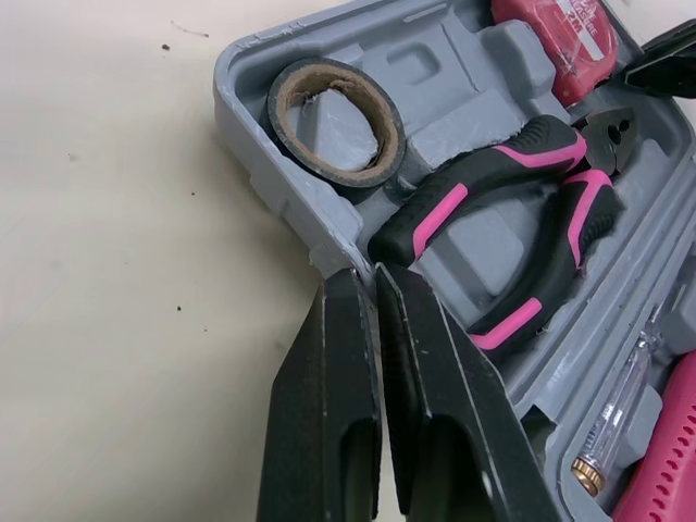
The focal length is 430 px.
Hey, could you tell me where the pink dotted handle sits relative to the gripper camera? Give me x, y, z in m, with the axes defined as x right, y down, z forward.
(0.089, 0.067, 0.119)

Estimate where the tape roll is relative to the camera in 3D, returning x, y, z in m with axes x right, y down, z forward.
(-0.010, -0.050, 0.115)

